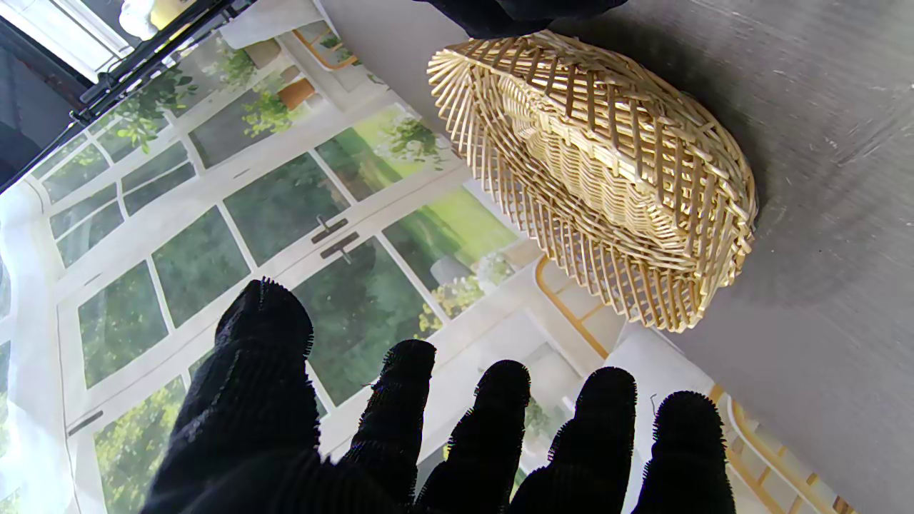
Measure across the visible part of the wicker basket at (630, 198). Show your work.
True size: about 23.6 cm
Edge pixels: (472, 40), (732, 280)
Apparent size = sqrt((732 - 472)^2 + (280 - 40)^2) = 354 px
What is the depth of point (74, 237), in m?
0.844
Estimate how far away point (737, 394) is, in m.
0.414
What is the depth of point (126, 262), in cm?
77.9
